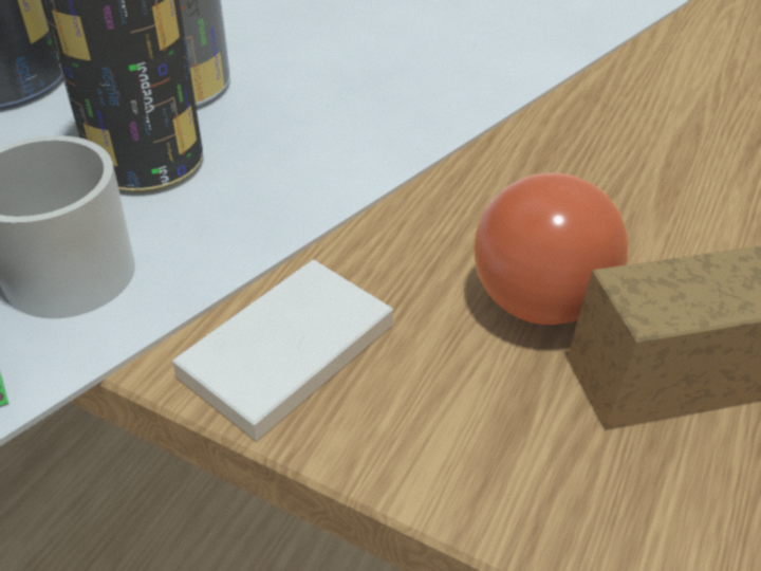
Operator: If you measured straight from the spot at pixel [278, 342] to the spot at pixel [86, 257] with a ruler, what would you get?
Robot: 7.7 cm
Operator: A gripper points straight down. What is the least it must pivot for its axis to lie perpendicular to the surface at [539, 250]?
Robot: 51°
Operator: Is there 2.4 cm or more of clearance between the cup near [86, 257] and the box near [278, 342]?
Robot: yes
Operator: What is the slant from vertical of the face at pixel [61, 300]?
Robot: 1°
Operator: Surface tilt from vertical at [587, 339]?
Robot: 0°
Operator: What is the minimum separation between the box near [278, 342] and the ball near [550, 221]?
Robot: 3.5 cm
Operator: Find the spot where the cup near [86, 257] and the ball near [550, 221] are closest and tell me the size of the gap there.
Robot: 13.4 cm
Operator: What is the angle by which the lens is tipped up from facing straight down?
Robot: 46°
